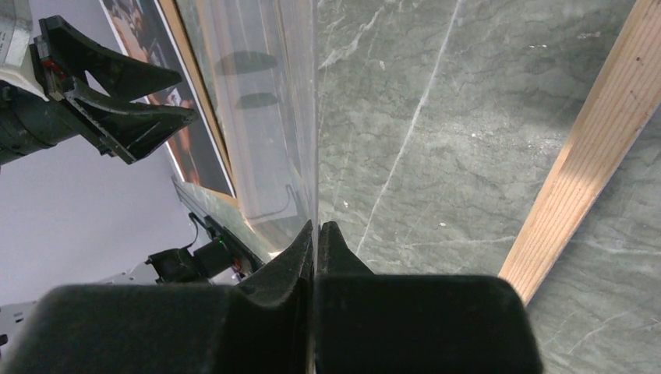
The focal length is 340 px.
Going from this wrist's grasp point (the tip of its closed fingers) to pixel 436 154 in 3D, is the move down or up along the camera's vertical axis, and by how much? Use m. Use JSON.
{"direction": "up", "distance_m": 0.037}

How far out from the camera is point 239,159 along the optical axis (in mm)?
433

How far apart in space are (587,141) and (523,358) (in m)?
0.139

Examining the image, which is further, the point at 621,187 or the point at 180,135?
the point at 180,135

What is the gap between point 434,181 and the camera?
21.2cm

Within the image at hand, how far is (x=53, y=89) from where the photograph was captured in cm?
27.5

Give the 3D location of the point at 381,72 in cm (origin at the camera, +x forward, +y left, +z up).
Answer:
(20.6, -2.7, 6.9)

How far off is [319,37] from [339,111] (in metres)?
0.053

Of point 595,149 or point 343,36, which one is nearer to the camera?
point 595,149

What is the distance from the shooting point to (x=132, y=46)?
1.950ft

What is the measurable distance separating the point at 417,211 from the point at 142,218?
2.609 feet

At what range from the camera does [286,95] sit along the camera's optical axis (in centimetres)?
29.4

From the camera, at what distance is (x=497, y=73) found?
0.511 feet

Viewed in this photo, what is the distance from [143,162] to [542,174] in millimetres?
827

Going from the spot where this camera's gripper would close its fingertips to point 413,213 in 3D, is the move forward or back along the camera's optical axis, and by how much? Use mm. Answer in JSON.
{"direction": "forward", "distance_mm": 89}

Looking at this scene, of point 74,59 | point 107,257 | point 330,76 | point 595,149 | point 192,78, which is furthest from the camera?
point 107,257

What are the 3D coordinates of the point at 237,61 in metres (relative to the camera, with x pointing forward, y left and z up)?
(0.335, 0.099, 0.123)

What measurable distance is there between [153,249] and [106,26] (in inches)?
20.64

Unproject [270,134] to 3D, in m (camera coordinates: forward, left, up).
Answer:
(0.346, 0.068, 0.052)

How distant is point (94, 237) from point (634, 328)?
0.920 meters

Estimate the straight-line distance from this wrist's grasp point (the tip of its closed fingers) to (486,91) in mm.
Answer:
102

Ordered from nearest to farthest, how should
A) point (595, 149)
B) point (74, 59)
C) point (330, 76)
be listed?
point (595, 149), point (330, 76), point (74, 59)

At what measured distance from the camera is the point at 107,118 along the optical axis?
30.6cm

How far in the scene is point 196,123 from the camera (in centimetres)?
50.0

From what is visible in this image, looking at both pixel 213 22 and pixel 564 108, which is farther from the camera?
pixel 213 22

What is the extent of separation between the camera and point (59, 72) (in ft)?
0.961

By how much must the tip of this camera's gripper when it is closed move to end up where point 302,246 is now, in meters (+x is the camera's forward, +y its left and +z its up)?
(-0.042, 0.005, -0.001)
